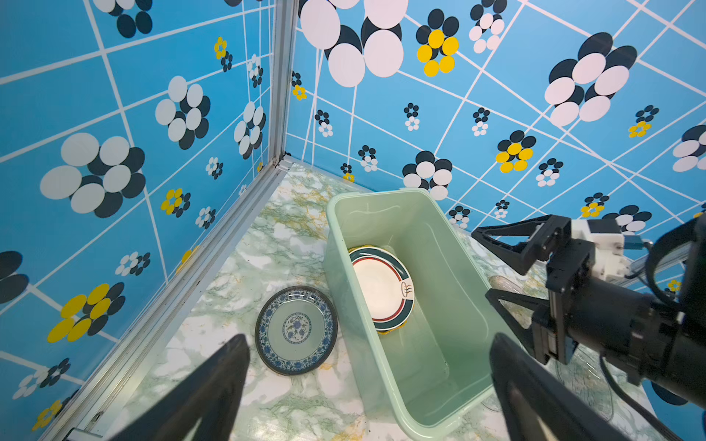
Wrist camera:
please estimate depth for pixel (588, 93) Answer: 54.1 centimetres
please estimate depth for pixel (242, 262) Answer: 52.9 centimetres
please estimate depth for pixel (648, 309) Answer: 18.1 centimetres
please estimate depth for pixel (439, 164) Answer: 72.0 centimetres
